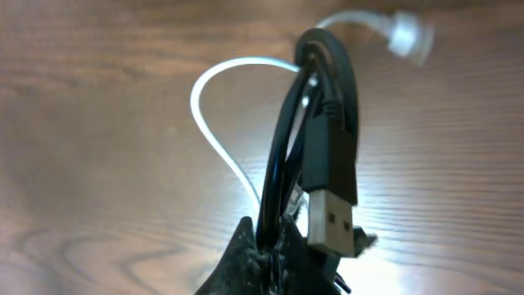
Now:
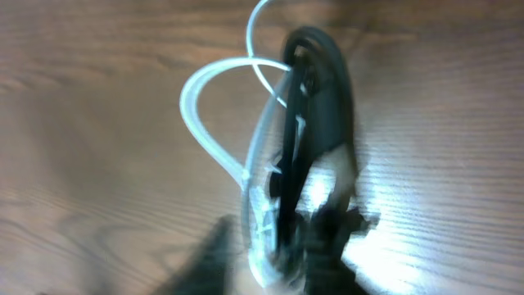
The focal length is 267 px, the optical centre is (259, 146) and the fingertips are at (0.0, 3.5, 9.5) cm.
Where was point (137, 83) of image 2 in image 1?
[102, 94]
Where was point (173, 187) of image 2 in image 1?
[139, 195]
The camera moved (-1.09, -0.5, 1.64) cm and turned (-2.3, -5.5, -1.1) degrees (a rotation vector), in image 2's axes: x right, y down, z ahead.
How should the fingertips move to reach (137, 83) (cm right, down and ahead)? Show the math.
Same point in image 1: (102, 94)
Lens distortion: small
Corrected for the turn = (102, 94) rotated by (2.3, 5.5, 1.1) degrees = (135, 83)
Shift in x = 135 - 137 = -2 px, too small to triangulate
Estimated depth ~ 26.9 cm
Right of the camera = (x - centre x) * depth / focal length = (137 - 259) * 26.9 / 267 = -12.3 cm
Down from the camera = (y - centre y) * depth / focal length = (83 - 146) * 26.9 / 267 = -6.3 cm
From the fingertips = (right, down, depth) - fingertips = (-12.3, -6.3, 26.9) - (0.0, 3.5, 9.5) = (-12.3, -9.8, 17.4) cm
Between the fingers? no
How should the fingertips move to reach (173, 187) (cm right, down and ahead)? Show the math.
Same point in image 1: (139, 195)
Lens distortion: small
Corrected for the turn = (139, 195) rotated by (2.3, 5.5, 1.1) degrees = (168, 180)
Shift in y = 180 - 187 = -7 px, too small to triangulate
Estimated depth ~ 28.4 cm
Right of the camera = (x - centre x) * depth / focal length = (173 - 259) * 28.4 / 267 = -9.1 cm
Down from the camera = (y - centre y) * depth / focal length = (187 - 146) * 28.4 / 267 = 4.4 cm
From the fingertips = (right, down, depth) - fingertips = (-9.1, 4.4, 28.4) - (0.0, 3.5, 9.5) = (-9.1, 0.9, 18.9) cm
Between the fingers? no
